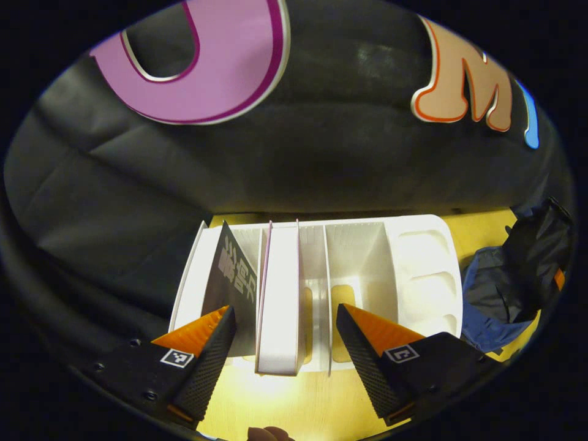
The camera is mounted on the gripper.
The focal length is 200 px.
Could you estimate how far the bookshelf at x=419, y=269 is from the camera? In this image, the depth of the bookshelf at x=419, y=269 is roughly 8.0 inches.
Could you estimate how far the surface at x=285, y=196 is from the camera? In this image, the depth of the surface at x=285, y=196 is roughly 13.3 inches.
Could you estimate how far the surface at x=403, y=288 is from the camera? In this image, the depth of the surface at x=403, y=288 is roughly 7.7 inches.
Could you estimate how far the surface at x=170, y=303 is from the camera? In this image, the depth of the surface at x=170, y=303 is roughly 19.4 inches.
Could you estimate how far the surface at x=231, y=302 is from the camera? In this image, the depth of the surface at x=231, y=302 is roughly 7.1 inches.
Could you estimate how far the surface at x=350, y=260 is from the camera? In this image, the depth of the surface at x=350, y=260 is roughly 12.6 inches.
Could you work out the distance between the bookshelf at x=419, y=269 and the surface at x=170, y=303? The distance of the bookshelf at x=419, y=269 from the surface at x=170, y=303 is about 26.7 inches.
